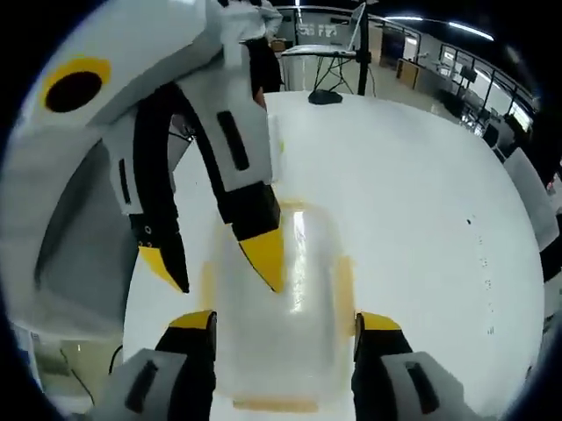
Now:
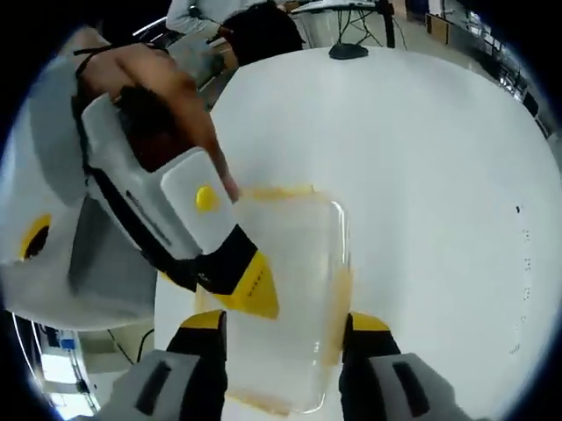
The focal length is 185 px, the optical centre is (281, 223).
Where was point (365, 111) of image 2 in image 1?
[342, 147]
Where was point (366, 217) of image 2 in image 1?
[348, 228]
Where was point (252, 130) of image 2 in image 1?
hidden
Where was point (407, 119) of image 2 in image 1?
[376, 154]
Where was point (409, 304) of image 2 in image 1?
[394, 296]
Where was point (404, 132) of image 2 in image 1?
[373, 164]
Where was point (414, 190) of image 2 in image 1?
[384, 208]
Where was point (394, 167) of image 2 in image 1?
[367, 191]
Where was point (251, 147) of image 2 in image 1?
hidden
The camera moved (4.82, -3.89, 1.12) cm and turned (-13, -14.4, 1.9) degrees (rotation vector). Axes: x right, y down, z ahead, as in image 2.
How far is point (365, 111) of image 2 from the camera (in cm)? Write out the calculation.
Same point in image 1: (342, 147)
Lens distortion: too large to triangulate
Estimated depth ≈ 22.5 cm
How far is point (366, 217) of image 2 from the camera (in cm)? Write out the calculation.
Same point in image 1: (348, 228)
Lens distortion: too large to triangulate
Estimated depth ≈ 18.4 cm
